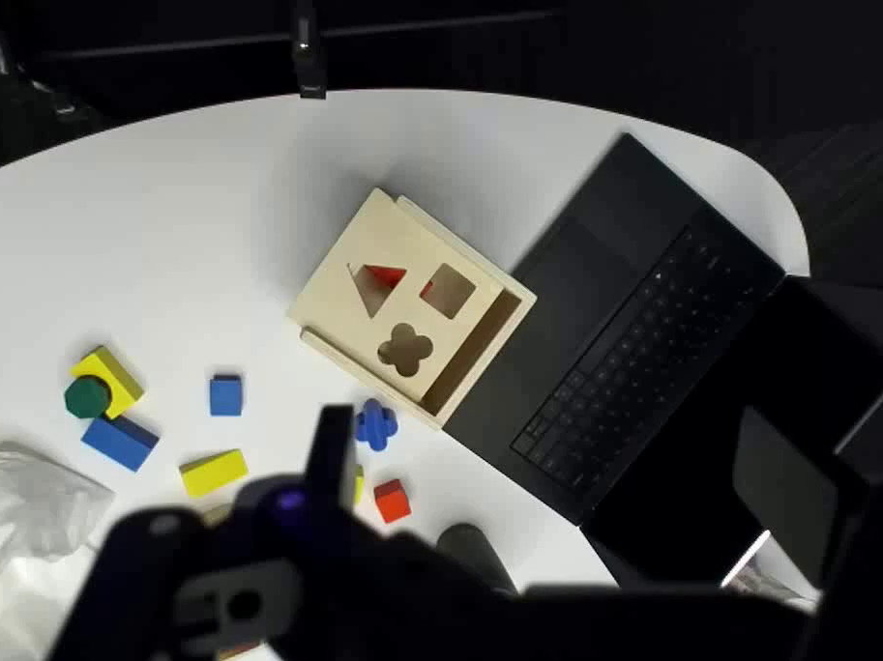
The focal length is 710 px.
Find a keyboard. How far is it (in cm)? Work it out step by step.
Pixel: (652, 354)
Endpoints: (550, 477), (745, 239)
Size in pixels = sqrt((745 - 550)^2 + (477 - 239)^2) = 308 px
Physical size ≈ 31.6 cm
Depth = focal length * physical size / size in pixels = 710 * 31.6 / 308 = 72.8 cm
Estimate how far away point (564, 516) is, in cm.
76.5
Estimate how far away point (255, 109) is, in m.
0.64
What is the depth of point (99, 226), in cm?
64.8
